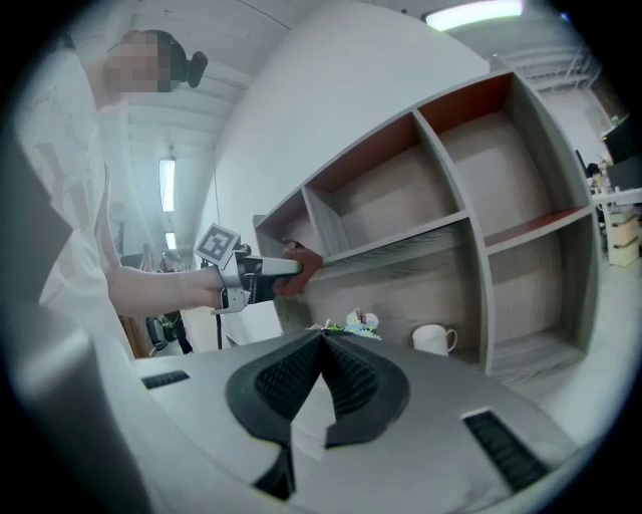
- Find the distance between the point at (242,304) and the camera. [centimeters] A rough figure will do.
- approximately 24 centimeters
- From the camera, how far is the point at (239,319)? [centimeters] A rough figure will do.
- approximately 138 centimeters
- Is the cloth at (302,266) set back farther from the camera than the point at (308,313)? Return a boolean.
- false
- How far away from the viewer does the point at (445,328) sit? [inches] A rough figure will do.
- approximately 12 inches
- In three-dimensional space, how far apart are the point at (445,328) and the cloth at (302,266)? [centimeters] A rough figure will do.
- approximately 40 centimeters
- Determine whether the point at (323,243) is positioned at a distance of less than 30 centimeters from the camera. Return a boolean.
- false
